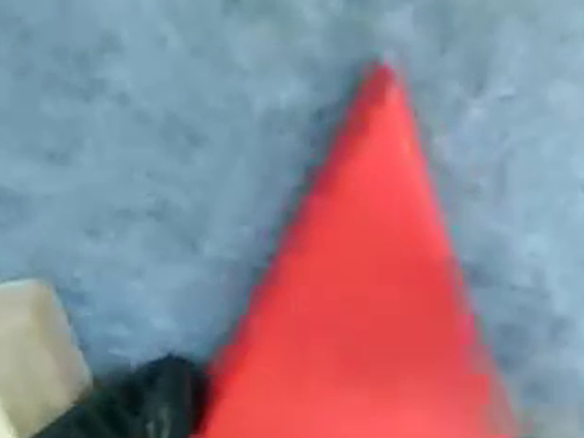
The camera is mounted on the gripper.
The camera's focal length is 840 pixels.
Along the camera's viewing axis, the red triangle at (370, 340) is 11.0cm out.
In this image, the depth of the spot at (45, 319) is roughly 11.0cm.
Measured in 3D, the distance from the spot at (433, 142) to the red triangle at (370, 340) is 2.7cm.
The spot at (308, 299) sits 10.8cm from the camera.
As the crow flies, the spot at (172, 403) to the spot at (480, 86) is 5.5cm.
